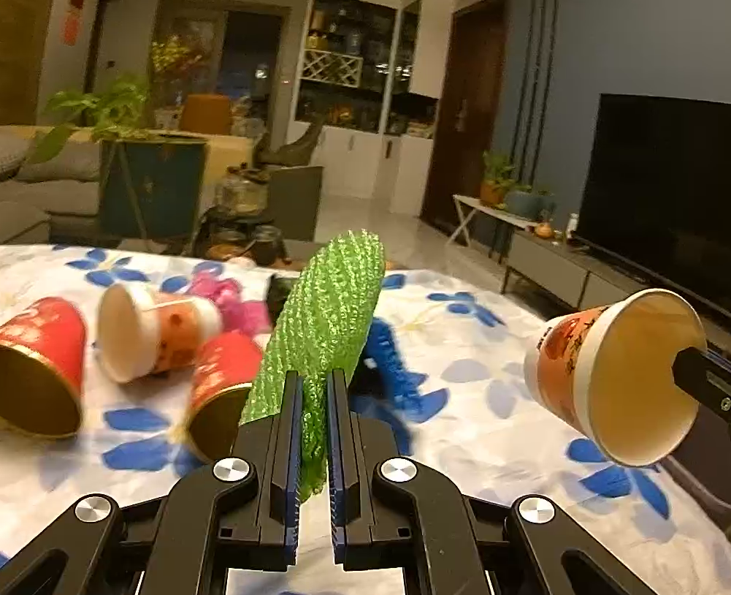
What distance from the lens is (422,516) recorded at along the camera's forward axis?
0.067 m

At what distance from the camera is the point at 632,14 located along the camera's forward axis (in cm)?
180.0

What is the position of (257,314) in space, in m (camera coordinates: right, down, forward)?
(-0.099, 0.016, 0.404)

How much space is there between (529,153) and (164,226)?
2.890 meters

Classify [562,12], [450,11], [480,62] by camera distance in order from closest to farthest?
[562,12]
[480,62]
[450,11]

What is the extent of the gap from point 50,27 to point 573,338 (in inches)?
153.79

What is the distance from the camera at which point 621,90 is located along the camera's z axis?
2013 millimetres

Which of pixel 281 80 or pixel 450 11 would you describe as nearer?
pixel 450 11

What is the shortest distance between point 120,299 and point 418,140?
4.520 meters

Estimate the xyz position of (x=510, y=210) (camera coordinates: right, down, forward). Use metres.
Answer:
(0.923, -0.535, 2.687)

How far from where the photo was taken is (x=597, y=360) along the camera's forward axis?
0.145 m

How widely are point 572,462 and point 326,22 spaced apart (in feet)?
17.175

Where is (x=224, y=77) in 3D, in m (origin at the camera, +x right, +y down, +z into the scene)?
(-1.552, -2.495, 4.425)

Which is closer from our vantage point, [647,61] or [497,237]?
[647,61]

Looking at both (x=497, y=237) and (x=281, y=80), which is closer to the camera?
(x=497, y=237)

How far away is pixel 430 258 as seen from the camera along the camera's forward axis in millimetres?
3028

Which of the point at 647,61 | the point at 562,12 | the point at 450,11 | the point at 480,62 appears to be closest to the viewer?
the point at 647,61

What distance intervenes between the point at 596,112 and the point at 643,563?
8.824ft

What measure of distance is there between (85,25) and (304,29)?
240.6 centimetres

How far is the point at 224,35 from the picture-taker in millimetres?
4219

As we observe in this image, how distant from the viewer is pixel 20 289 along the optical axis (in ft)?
1.112

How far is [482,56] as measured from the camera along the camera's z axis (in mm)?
3543

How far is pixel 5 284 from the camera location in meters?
0.336
